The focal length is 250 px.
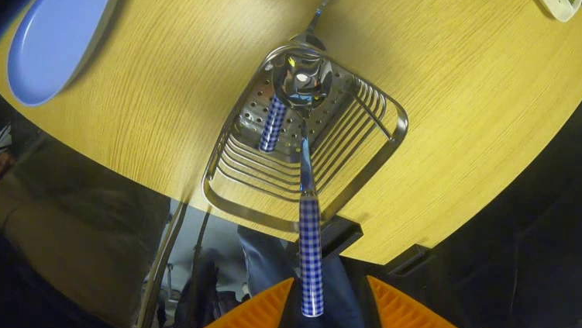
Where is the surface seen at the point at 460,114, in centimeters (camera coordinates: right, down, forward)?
(16.1, -5.9, 20.2)

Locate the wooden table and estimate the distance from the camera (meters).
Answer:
[466, 110], 0.199 meters

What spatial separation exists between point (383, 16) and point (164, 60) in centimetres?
17.7

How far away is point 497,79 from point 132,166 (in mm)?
382

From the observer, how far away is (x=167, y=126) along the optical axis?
0.207 meters

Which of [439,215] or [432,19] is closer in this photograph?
[432,19]

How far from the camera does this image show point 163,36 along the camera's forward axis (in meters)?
0.163

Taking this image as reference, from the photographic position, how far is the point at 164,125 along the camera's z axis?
206 mm

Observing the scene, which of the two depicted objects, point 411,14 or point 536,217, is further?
point 536,217

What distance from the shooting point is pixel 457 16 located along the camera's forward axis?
0.147 meters

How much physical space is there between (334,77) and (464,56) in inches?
4.89

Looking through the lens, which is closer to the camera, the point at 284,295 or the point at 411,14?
the point at 284,295

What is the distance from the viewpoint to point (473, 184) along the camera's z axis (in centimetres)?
25.3

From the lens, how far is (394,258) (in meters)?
0.334

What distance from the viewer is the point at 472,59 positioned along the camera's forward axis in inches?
6.66

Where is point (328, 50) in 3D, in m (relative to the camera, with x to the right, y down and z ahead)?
(0.025, -0.101, 0.175)

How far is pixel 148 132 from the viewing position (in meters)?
0.209

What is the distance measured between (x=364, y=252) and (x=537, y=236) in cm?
50.0
